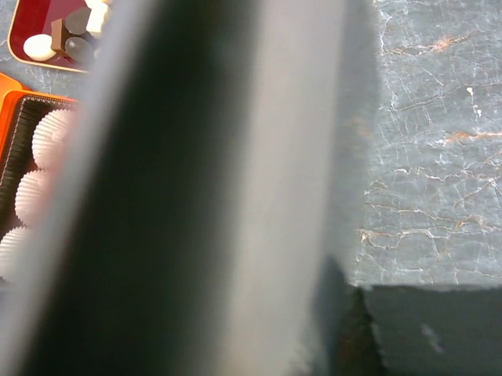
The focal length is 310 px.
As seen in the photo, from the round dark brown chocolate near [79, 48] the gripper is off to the right.
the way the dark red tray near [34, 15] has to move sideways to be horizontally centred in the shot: right.
